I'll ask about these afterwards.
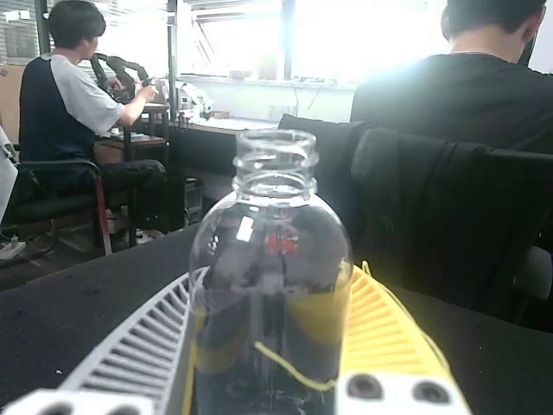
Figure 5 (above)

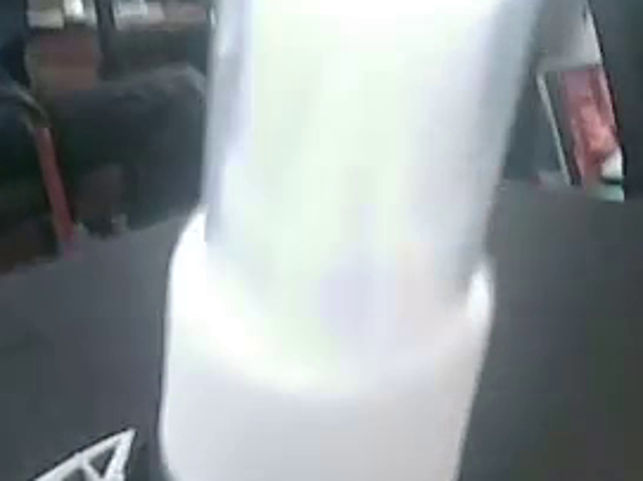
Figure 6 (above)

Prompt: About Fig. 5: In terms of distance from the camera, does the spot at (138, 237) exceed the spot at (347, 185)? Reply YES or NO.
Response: YES.

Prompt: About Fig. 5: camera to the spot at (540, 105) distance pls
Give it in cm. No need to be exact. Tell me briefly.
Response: It's about 58 centimeters away.

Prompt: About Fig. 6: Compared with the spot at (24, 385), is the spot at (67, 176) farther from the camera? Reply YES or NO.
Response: YES.

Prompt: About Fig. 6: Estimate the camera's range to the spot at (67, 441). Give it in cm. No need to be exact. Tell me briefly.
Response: The spot at (67, 441) sits about 29 centimeters away.

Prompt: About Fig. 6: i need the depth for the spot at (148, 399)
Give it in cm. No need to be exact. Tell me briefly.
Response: I'd say 31 centimeters.

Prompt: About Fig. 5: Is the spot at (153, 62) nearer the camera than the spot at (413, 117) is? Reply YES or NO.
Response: NO.

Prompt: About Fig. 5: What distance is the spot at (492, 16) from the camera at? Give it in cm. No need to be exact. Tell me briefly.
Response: Estimated at 65 centimeters.

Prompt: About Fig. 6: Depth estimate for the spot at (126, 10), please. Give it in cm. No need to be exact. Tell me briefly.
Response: Maybe 169 centimeters.

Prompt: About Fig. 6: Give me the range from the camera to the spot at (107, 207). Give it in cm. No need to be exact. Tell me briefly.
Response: Roughly 160 centimeters from the viewpoint.

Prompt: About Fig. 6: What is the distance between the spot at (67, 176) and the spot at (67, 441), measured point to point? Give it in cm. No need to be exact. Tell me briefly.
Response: 127 centimeters or so.

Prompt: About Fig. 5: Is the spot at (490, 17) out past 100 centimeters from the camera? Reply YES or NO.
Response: NO.

